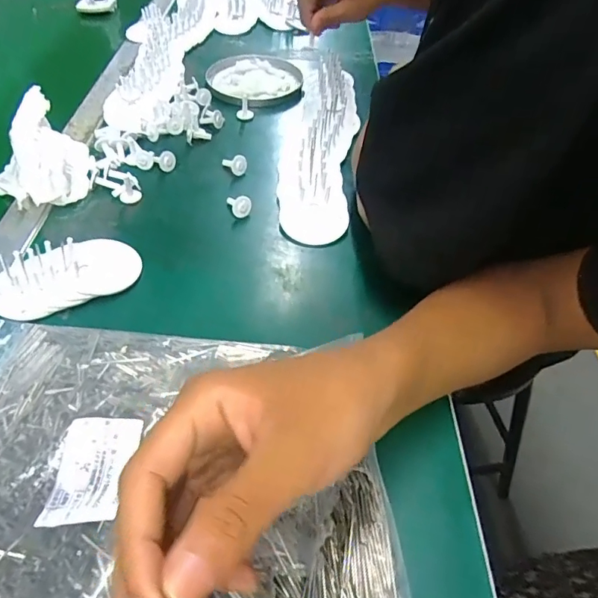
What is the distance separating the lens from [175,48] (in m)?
0.635

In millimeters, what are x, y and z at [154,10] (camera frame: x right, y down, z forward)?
(-226, -450, 699)

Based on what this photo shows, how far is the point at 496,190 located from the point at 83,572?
1.063 ft

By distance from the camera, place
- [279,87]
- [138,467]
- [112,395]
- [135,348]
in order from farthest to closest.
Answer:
[279,87] → [135,348] → [112,395] → [138,467]

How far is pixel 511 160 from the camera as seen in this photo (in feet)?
0.986

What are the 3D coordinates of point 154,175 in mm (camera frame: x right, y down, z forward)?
(-149, -127, 468)

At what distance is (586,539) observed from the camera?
843 millimetres

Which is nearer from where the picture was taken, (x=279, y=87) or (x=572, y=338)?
(x=572, y=338)

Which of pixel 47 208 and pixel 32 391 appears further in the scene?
pixel 47 208

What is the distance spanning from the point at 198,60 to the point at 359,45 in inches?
9.70

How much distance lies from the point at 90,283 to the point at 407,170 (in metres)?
0.252

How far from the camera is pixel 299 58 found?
67.5cm

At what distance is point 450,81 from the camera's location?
0.257 metres

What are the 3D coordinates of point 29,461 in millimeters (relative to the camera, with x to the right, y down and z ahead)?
(-147, 88, 252)

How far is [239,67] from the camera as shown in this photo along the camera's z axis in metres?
0.630

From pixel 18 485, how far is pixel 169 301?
6.31 inches

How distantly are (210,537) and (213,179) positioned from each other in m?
0.388

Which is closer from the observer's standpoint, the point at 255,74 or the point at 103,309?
the point at 103,309

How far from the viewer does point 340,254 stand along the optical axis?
413mm

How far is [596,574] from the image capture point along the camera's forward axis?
420 millimetres

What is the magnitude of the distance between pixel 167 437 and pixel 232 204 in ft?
1.003

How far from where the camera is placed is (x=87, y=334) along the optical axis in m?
0.333

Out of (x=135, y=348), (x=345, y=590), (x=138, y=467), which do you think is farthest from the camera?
(x=135, y=348)
